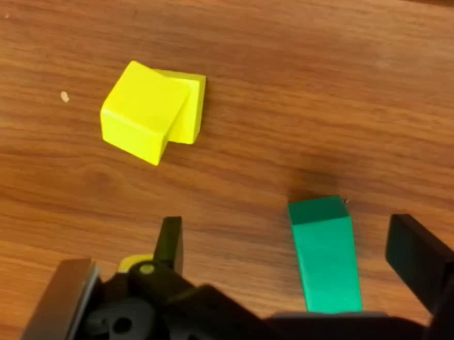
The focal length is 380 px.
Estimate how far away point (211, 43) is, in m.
0.193
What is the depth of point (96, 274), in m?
0.110
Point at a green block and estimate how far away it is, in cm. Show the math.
Pixel: (320, 219)
Opposite edges: (298, 261), (355, 252)
Span in pixels = √((355 − 298)² + (261 − 252)²) = 58 px
Physical span ≈ 2.8 cm
Distance = focal length × physical span ÷ span in pixels = 380 × 2.8 ÷ 58 = 18.3 cm
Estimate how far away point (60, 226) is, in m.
0.236
